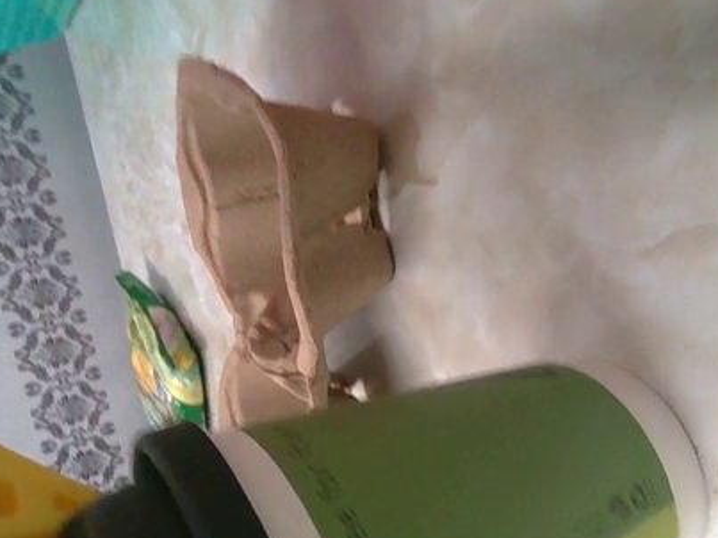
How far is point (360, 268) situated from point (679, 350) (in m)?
0.12

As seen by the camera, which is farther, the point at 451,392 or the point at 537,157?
the point at 537,157

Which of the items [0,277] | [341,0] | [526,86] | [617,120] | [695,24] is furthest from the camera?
[0,277]

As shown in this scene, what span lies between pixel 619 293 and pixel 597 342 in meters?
0.02

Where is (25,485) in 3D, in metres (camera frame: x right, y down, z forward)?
(-0.065, 0.042, 0.139)

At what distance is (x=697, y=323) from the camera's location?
147mm

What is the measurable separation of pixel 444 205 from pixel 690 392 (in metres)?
0.10

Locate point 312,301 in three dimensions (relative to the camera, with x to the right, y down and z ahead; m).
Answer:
(-0.014, 0.011, 0.221)

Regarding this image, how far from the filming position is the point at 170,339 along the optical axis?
50.9 centimetres

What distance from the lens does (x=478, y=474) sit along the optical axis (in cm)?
12.6

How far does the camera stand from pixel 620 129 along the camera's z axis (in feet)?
0.52

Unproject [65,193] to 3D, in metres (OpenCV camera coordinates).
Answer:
(-0.288, -0.073, 0.729)

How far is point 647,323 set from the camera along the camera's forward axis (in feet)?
0.52

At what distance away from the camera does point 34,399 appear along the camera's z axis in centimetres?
70.9

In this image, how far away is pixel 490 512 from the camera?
0.399ft

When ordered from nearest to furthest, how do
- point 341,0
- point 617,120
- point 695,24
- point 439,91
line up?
point 695,24 → point 617,120 → point 439,91 → point 341,0

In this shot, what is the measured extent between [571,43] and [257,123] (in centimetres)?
14.6

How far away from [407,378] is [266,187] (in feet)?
0.31

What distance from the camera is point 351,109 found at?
0.856ft

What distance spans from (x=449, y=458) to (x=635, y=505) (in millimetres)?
44

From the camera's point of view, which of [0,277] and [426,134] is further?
[0,277]

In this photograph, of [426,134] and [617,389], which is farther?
[426,134]

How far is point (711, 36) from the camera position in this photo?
13.4cm
